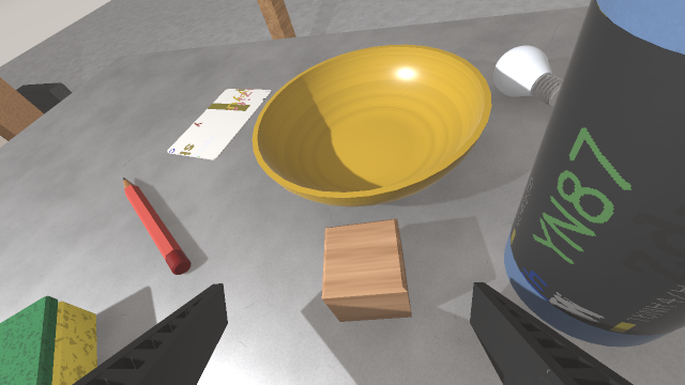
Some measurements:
Question: Determine the additional camera distance of the bulb at [527, 75] over pixel [345, 336]. Report lengths in cm. Digits only.
Answer: 4.4

Question: What is the true 3D distance from the bowl at [373, 124] to the pencil at [157, 230] (cm)? Digits only.
Answer: 14.6

Question: What's the z-distance of the bowl at [373, 124] from the camera (cm)? Digits only.
Answer: 20.0

Question: Please estimate how far the bulb at [527, 75] lies from pixel [370, 80]. Report lengths in cm. Digits only.
Answer: 9.3

Question: At what distance from the camera does the block at [365, 272] appear (cm)? Digits only.
Answer: 10.8

Question: depth of pixel [463, 27]
Report lengths in cm. Digits only.
Answer: 25.9

Question: Find the depth of the pencil at [157, 230]. Report lengths in cm. Digits only.
Answer: 17.7

Question: camera to the card at [219, 123] distance pls
Report lengths in cm. Digits only.
Answer: 25.1

